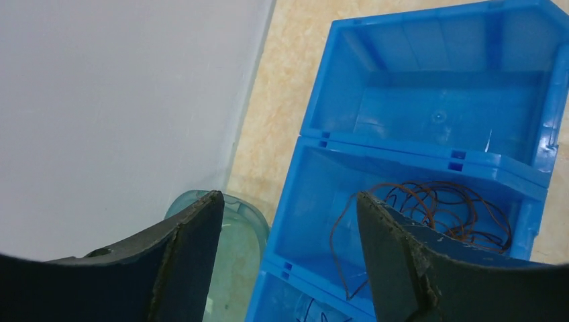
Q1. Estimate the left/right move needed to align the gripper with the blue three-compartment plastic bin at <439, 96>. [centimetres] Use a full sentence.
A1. The arm's lateral step to align the jaws with the blue three-compartment plastic bin at <439, 96> is 19.4 centimetres right.

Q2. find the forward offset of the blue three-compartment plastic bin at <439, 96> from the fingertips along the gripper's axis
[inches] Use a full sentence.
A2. The axial distance from the jaws to the blue three-compartment plastic bin at <439, 96> is 8.8 inches.

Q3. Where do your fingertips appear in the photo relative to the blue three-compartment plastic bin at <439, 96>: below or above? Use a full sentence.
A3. In the photo, the fingertips are below the blue three-compartment plastic bin at <439, 96>.

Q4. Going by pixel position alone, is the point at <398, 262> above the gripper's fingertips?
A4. No.

